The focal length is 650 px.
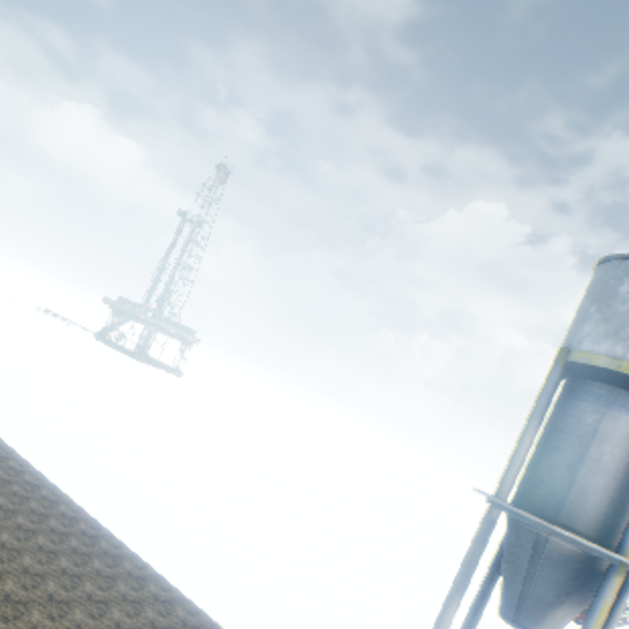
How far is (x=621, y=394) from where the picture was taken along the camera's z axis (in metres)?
18.6

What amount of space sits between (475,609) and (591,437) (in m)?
6.75

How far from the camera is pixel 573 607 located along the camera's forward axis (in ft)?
60.2

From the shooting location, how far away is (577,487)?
18.3 m

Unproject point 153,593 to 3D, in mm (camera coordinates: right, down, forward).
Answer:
(-3752, 6438, 14087)

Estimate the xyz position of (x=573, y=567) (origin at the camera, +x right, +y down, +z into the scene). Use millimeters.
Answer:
(6519, 6696, 18022)

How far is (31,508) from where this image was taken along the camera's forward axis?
15.5m

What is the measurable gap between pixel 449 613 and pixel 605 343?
8493mm

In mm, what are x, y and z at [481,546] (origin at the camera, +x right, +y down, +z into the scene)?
(4470, 6597, 18897)

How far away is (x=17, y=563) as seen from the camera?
12165 millimetres

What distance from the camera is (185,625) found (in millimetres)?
13274

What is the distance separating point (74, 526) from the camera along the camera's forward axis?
1573cm

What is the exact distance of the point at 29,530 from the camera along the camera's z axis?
46.1 ft

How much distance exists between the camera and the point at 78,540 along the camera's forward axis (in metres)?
14.9
